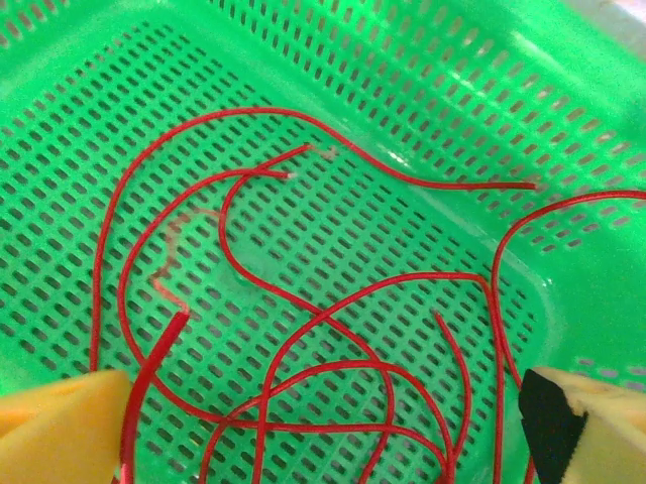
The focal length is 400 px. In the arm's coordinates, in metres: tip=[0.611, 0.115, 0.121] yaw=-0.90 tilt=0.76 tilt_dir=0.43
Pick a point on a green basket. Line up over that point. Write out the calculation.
Green basket: at (495, 90)
Spot straight below the gripper: (281, 375)
Offset right in the picture ≈ 0.080 m
Offset up in the picture ≈ 0.114 m
Picture right, in the arm's axes = (cos(yaw), sin(yaw)) = (cos(-0.90), sin(-0.90)) = (0.622, -0.783)
Picture up, in the arm's axes = (-sin(yaw), cos(yaw)) = (0.783, 0.622)
Move = offset right × picture right + offset up × picture up = 0.080 × (0.622, -0.783) + 0.114 × (0.783, 0.622) = (0.139, 0.008) m
Target = tip + move = (0.611, 0.115) + (0.139, 0.008) = (0.750, 0.123) m
Distance to move = √(0.139² + 0.008²) = 0.139 m
Lined up before the move (within 0.02 m)? 0.139 ≥ 0.02, so no
